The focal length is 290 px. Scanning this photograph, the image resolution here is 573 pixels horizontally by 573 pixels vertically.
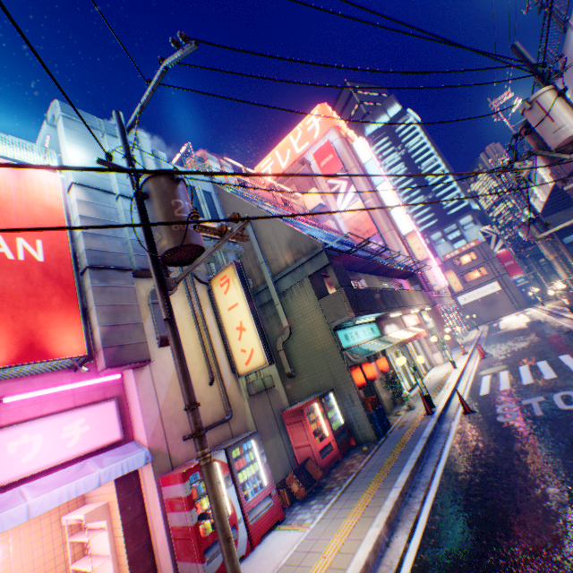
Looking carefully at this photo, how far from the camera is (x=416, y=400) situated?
1323 cm

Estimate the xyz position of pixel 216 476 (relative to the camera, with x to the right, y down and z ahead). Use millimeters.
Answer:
(-1106, 2993, 4508)

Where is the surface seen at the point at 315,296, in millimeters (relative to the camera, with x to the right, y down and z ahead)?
(1192, 422, 11734)

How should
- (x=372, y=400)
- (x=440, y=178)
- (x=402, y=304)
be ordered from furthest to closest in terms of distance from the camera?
(x=440, y=178) → (x=402, y=304) → (x=372, y=400)

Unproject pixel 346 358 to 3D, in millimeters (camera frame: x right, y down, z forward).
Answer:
(2312, 2757, 10961)

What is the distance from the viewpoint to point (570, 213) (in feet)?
106

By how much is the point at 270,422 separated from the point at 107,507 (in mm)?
4551

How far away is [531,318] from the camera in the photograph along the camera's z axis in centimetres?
2878

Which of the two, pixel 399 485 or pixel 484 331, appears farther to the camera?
pixel 484 331

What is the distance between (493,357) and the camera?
56.1ft

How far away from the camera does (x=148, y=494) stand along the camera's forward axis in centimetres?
636

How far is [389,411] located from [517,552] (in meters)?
9.64

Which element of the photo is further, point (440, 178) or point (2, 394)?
point (440, 178)

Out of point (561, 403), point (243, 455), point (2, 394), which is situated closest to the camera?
point (2, 394)

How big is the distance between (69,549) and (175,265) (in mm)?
6984

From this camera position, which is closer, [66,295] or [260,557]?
[260,557]

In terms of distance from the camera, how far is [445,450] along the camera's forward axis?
7.70 meters

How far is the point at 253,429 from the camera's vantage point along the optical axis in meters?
8.65

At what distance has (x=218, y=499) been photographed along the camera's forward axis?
14.3ft

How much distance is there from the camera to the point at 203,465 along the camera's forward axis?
14.8ft

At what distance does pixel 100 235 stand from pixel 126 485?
5.92 metres

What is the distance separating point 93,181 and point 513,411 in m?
13.8

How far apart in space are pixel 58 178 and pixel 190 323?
5131 millimetres
